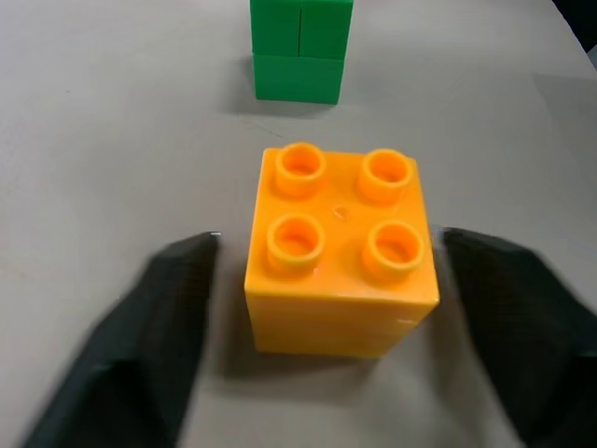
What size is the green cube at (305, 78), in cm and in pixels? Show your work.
Actual span: about 3.2 cm
Edge pixels: (254, 76), (341, 81)
Span in the image = sqrt((341 - 254)^2 + (81 - 76)^2) = 87 px
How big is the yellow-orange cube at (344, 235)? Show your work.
Actual span: about 4.7 cm
Edge pixels: (338, 354), (349, 153)
Span in the image = sqrt((349 - 338)^2 + (354 - 153)^2) = 201 px
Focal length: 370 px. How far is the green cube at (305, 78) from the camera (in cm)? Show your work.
Depth = focal length * actual span / span in the image = 370 * 3.2 / 87 = 13.6 cm
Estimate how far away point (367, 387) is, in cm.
8.7
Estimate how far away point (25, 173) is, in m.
0.119
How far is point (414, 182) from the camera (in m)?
0.081
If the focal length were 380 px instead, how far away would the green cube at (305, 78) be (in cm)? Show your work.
Depth = focal length * actual span / span in the image = 380 * 3.2 / 87 = 14.0 cm
